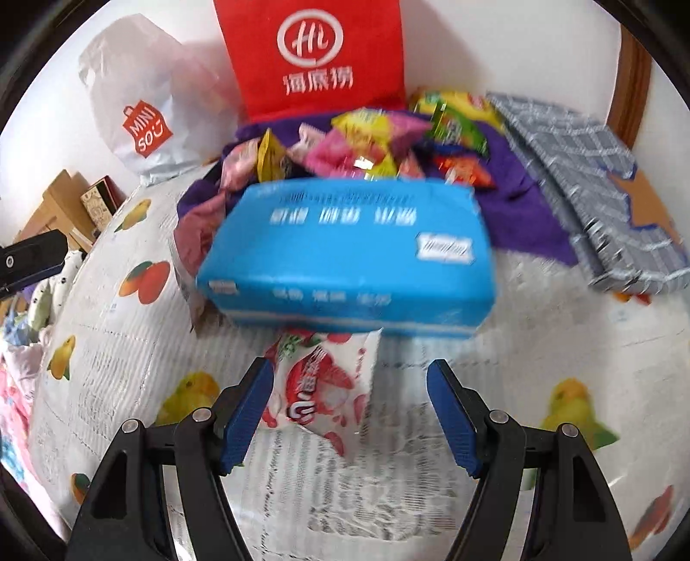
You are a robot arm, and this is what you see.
Quick one: depth of the spot at (145, 300)?
=> ~20.0 centimeters.
how far apart the spot at (426, 261) and the spot at (145, 300)
=> ~24.6 centimeters.
is the spot at (426, 261) closer than 9.1 centimeters to the camera
(Y/N)
=> N.
Say the depth of the spot at (336, 322).
=> ~14.2 centimeters.
When you look at this picture and think about how far things are from the camera, which would you say is nearer, the spot at (230, 90) or the spot at (468, 326)?
=> The spot at (468, 326).
What distance is there between the spot at (290, 165) and the spot at (336, 322)?
=> ~18.4 centimeters.
